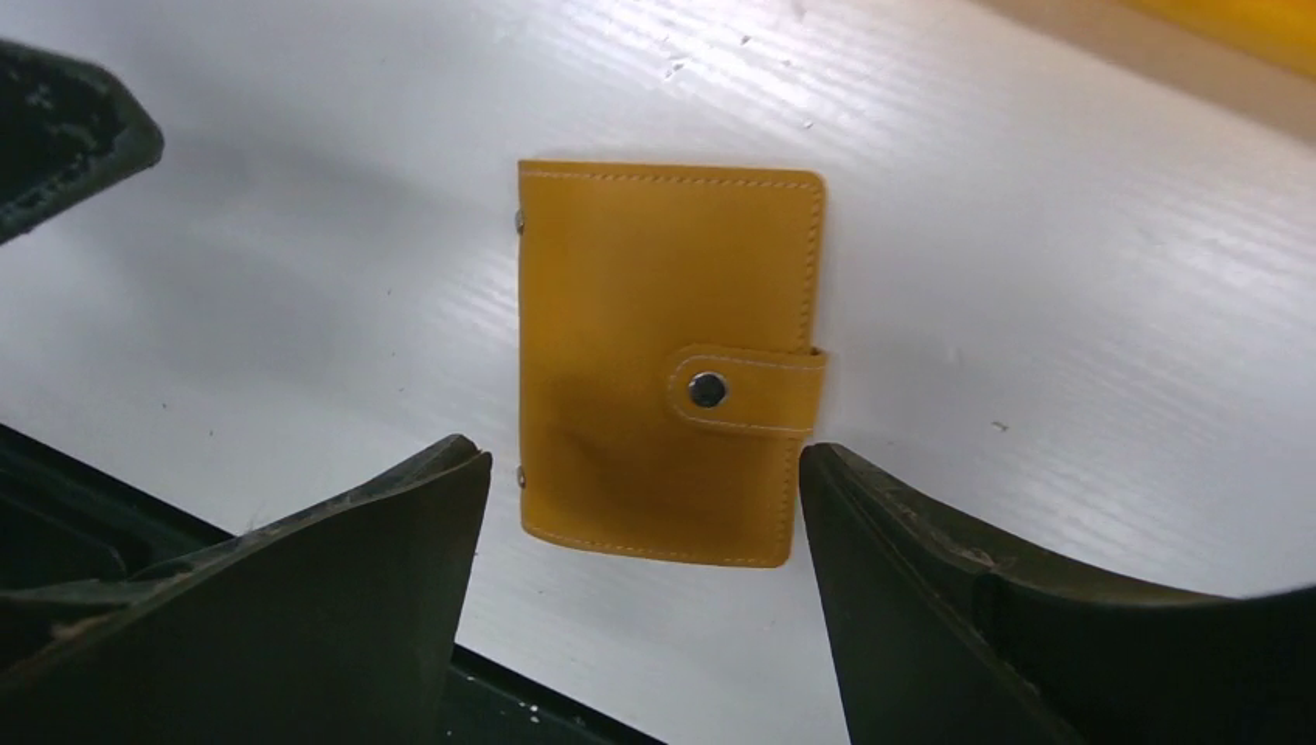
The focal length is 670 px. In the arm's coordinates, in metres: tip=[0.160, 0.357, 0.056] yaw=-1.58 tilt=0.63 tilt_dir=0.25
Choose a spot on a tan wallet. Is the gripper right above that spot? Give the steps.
Tan wallet: pixel (674, 365)
Where the gripper would land: (661, 414)
Error right in the image ~ 0.004 m
Error up in the image ~ 0.014 m
Image right, in the arm's axes = (cos(yaw), sin(yaw)) = (cos(-1.58), sin(-1.58)) = (-0.009, -1.000)
Image up, in the arm's axes = (-sin(yaw), cos(yaw)) = (1.000, -0.009)
Move = error right * image right + error up * image up = 0.004 * (-0.009, -1.000) + 0.014 * (1.000, -0.009) = (0.014, -0.004) m
Goal = tip + move = (0.160, 0.357) + (0.014, -0.004) = (0.174, 0.353) m
Length of the move = sqrt(0.014**2 + (-0.004)**2) = 0.015 m
Lined up (within 0.02 m)? 0.015 < 0.02, so yes
